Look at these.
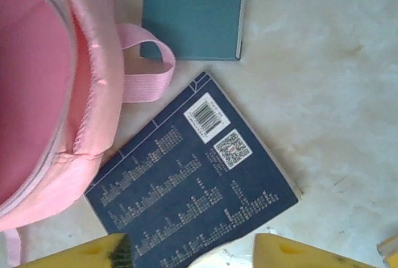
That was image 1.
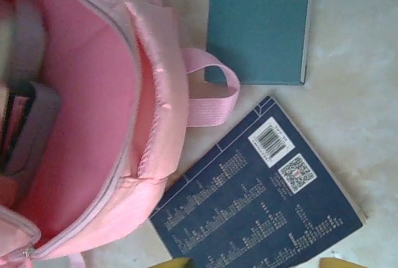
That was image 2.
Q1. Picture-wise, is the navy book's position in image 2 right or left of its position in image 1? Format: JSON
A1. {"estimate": "right"}

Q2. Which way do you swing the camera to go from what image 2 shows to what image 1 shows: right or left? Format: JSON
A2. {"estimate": "right"}

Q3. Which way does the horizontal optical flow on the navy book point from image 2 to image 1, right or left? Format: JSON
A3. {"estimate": "left"}

